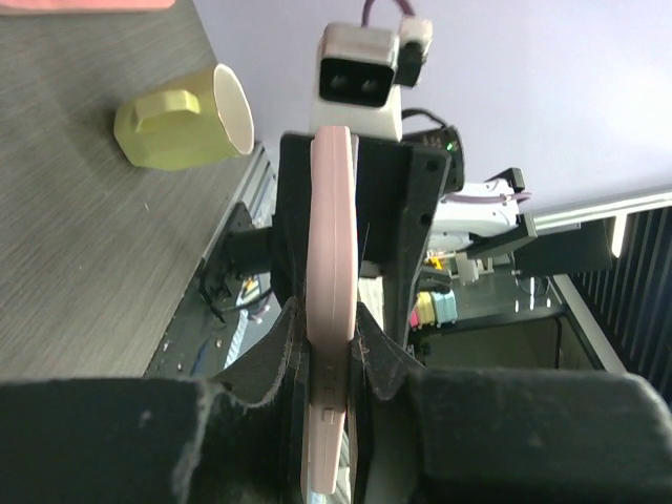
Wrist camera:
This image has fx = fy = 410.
the yellow mug seen at x=190, y=123 length (m) = 0.126
the yellow mug seen at x=190, y=123 width (m) = 0.074
camera range to the yellow mug seen at x=190, y=123 (m) = 0.347
the pink phone case seen at x=332, y=235 depth (from camera) (m) = 0.098
